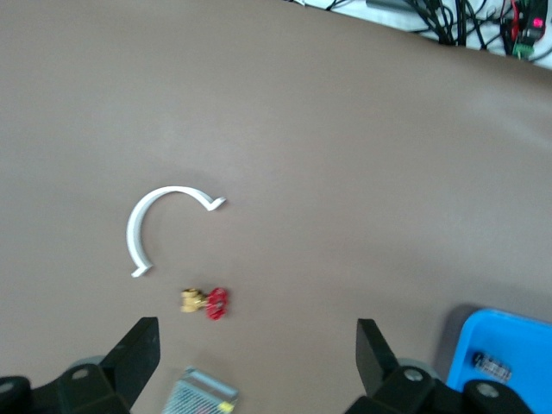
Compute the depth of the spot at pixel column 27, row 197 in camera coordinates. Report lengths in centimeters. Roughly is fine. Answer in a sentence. The camera is 60 centimeters from the spot at pixel column 27, row 197.
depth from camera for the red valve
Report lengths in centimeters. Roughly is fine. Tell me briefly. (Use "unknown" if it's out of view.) 53 centimeters, roughly.
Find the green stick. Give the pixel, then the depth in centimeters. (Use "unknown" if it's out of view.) unknown
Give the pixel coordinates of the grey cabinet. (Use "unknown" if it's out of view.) unknown
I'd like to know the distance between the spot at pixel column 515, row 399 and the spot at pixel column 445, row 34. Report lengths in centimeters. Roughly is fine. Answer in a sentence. They're about 58 centimeters apart.
